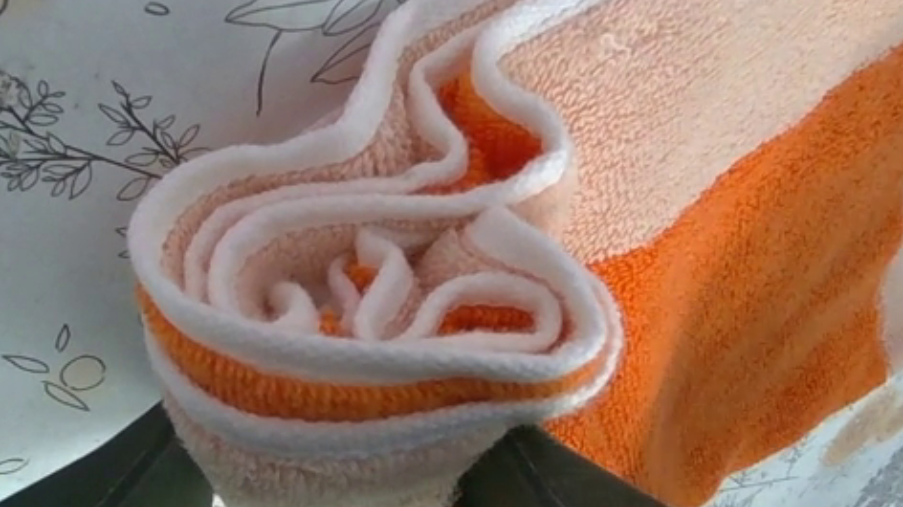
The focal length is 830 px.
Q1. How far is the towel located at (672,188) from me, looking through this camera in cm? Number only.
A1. 15.3

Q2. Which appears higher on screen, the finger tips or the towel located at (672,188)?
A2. the towel located at (672,188)

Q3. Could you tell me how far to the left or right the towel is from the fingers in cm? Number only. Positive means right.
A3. 6.2

